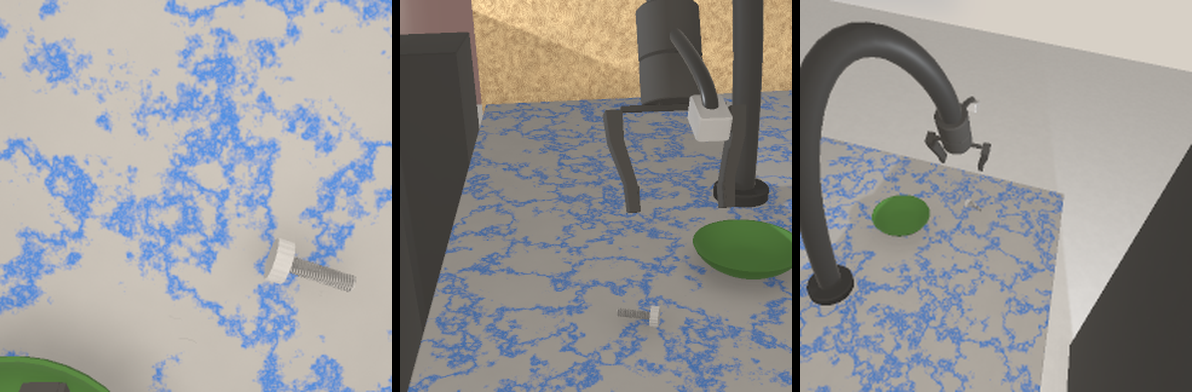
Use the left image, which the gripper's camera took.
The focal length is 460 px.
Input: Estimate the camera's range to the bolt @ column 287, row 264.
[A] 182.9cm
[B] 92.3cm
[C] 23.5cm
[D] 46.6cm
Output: [C] 23.5cm
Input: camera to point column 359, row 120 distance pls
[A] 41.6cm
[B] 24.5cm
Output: [B] 24.5cm
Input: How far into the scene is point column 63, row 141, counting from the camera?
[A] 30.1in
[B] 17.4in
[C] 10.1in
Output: [C] 10.1in
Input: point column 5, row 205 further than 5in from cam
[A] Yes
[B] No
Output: [A] Yes
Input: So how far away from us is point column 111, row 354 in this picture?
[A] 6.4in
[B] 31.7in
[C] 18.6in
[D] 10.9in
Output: [D] 10.9in
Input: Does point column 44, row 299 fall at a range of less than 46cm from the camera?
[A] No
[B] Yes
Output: [B] Yes
